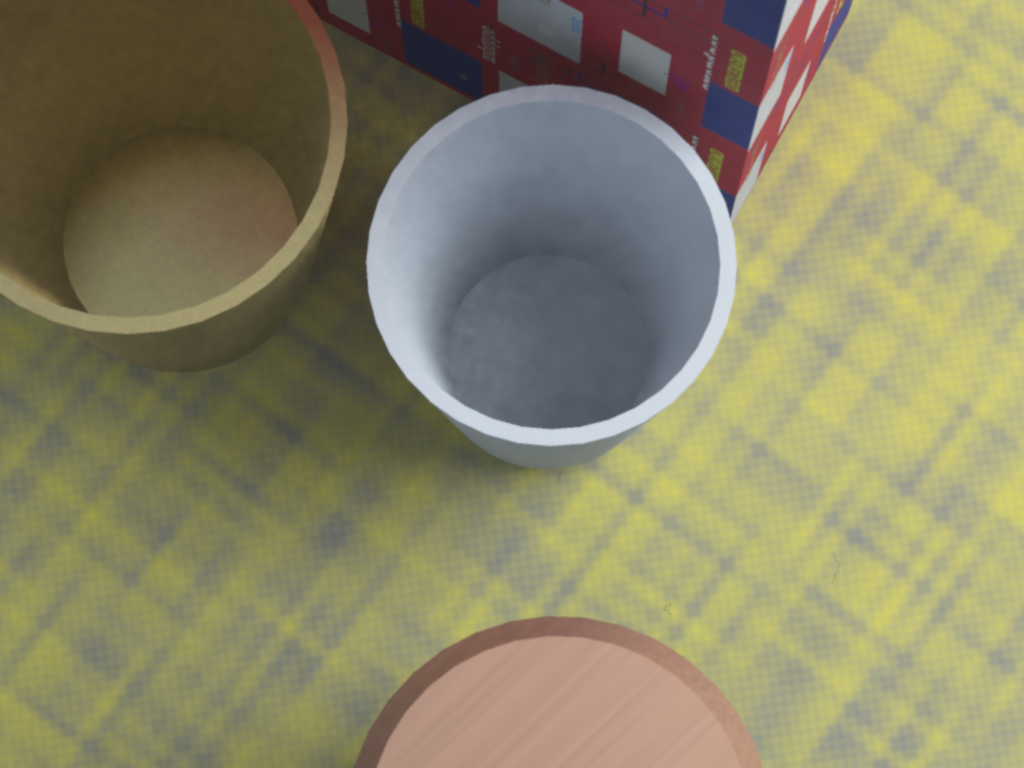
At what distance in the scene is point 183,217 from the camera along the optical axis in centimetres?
71.4

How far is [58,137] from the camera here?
692 mm

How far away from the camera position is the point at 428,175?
0.640m

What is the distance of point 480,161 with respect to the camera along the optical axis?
65.3cm

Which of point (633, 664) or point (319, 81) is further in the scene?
point (319, 81)

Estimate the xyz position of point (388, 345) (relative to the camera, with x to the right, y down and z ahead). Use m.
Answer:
(-0.023, -0.007, 0.624)

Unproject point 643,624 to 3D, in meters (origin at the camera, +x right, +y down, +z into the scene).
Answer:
(0.027, 0.049, 0.702)

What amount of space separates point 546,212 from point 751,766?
5.74 inches

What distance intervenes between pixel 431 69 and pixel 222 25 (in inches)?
2.63

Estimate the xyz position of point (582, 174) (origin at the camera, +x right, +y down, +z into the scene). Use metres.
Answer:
(0.014, -0.041, 0.666)

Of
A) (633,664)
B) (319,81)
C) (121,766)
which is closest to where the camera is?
(633,664)

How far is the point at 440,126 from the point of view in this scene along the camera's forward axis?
63.2 centimetres

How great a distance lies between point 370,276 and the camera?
0.627 m

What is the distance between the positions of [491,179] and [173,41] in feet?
0.229

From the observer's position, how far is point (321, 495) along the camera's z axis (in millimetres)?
707

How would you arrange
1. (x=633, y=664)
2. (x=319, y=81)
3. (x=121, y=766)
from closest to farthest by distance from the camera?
(x=633, y=664) < (x=319, y=81) < (x=121, y=766)

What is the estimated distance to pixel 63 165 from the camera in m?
0.702

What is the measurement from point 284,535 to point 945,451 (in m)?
0.138

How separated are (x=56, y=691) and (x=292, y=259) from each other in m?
0.130

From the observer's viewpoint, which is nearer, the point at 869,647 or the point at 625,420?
the point at 625,420

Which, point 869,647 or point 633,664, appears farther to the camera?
point 869,647

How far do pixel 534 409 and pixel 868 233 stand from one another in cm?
8.0

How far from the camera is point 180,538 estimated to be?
0.705 meters
